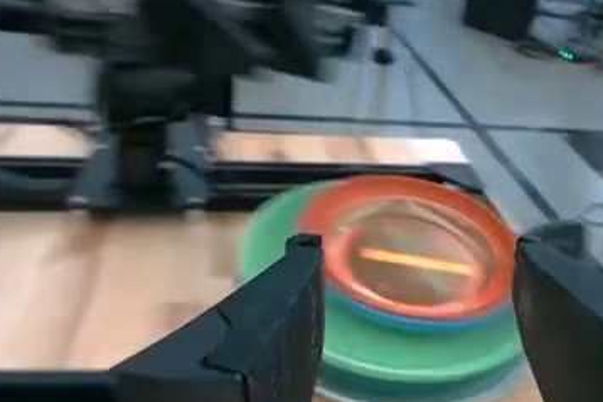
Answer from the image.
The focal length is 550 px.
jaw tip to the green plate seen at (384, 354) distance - 29 centimetres.
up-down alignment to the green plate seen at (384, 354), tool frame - Down: 20 centimetres.
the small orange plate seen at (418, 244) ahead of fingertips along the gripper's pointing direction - 33 centimetres.
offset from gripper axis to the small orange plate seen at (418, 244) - Right: 3 centimetres, down: 18 centimetres.
